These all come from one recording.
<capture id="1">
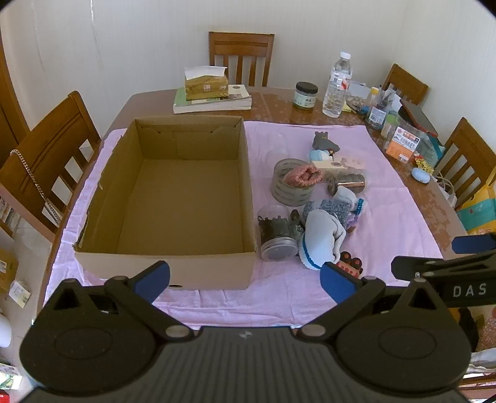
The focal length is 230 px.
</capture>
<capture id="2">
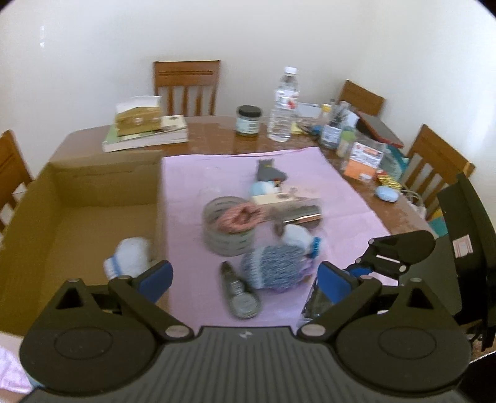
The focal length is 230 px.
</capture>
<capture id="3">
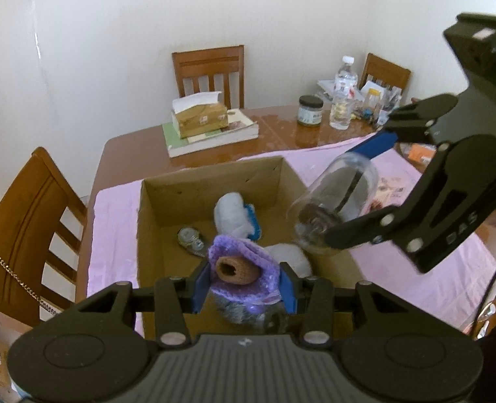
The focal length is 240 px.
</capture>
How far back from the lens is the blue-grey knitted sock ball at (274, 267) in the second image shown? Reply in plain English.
Maybe 272 mm.
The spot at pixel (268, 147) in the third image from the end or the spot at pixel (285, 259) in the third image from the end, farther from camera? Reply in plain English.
It's the spot at pixel (268, 147) in the third image from the end.
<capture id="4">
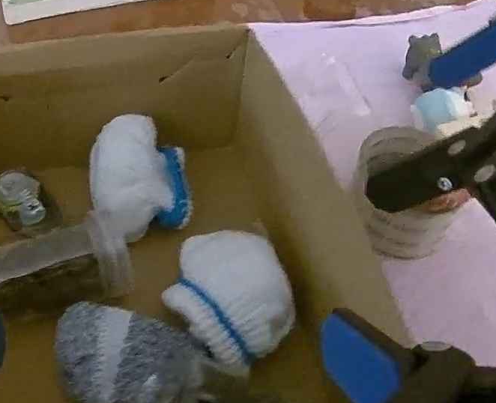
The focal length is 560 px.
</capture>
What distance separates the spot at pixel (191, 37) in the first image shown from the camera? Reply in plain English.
About 1093 mm.
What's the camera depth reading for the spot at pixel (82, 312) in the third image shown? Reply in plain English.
It's 64 mm away.
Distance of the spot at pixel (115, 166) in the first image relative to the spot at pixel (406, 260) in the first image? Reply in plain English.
Estimated: 403 mm.
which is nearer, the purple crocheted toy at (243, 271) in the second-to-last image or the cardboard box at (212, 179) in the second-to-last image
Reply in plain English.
The purple crocheted toy is in front.
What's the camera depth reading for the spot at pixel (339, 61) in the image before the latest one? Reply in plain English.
Its depth is about 1384 mm.
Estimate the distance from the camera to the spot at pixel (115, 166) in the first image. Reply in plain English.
Roughly 337 mm.
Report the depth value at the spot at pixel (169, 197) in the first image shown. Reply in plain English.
It's about 416 mm away.
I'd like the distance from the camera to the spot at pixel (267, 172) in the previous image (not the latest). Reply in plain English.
383 mm, roughly.
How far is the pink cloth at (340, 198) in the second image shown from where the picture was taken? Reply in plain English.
It's 481 mm away.
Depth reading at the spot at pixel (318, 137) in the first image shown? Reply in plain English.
Estimated at 522 mm.
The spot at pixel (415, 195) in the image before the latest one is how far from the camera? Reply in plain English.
It's 108 mm away.
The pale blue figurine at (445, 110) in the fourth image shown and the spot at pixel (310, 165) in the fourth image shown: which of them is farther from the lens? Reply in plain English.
The pale blue figurine at (445, 110) in the fourth image shown lies farther out.
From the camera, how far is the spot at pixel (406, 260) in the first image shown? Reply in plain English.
Roughly 139 mm.
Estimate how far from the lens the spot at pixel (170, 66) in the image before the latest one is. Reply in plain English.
Its depth is about 1142 mm.
